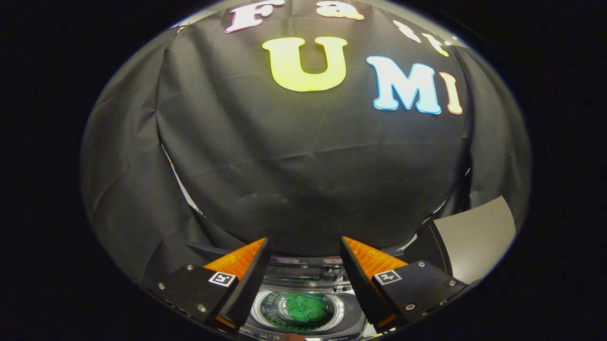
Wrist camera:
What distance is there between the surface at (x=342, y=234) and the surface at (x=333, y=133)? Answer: 65.0 cm
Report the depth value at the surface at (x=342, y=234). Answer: 84.4 cm
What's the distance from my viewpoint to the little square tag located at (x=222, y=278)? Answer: 6.1 cm
